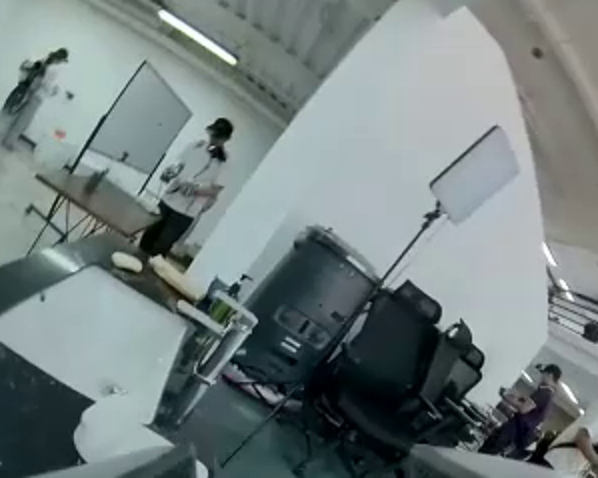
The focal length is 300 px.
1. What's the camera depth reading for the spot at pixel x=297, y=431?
154 cm
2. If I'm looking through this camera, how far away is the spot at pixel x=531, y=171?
272 cm
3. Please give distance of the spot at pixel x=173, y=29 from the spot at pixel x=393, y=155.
470 cm
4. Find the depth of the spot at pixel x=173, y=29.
445 cm
